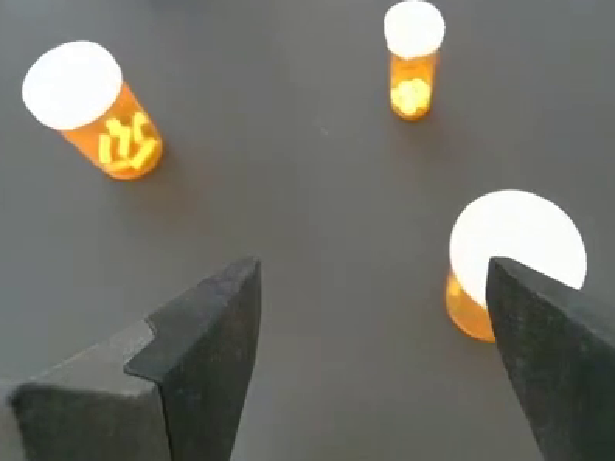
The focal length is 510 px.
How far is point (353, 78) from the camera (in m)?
0.299
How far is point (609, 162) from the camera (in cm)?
25.8
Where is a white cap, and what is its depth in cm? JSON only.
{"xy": [70, 86], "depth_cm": 23.8}
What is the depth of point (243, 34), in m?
0.325
